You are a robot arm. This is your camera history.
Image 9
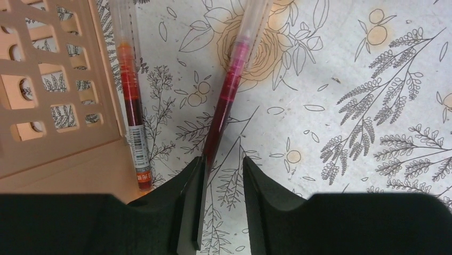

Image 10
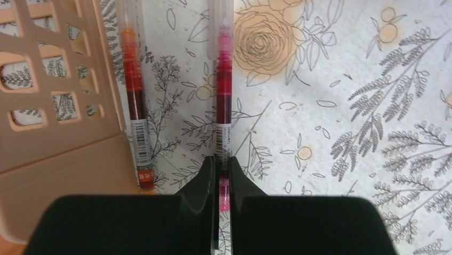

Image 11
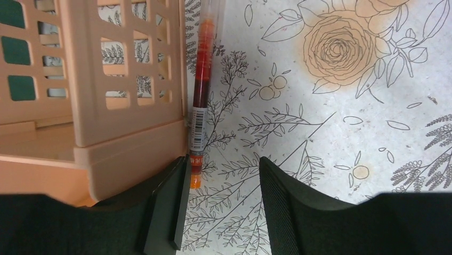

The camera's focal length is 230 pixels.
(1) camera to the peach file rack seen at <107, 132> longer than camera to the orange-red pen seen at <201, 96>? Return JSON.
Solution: {"result": false}
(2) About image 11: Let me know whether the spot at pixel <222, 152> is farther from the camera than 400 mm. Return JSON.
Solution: {"result": false}
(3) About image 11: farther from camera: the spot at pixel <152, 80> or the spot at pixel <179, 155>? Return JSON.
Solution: {"result": "spot at pixel <179, 155>"}
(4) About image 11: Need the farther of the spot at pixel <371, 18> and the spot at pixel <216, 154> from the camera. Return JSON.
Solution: {"result": "spot at pixel <216, 154>"}
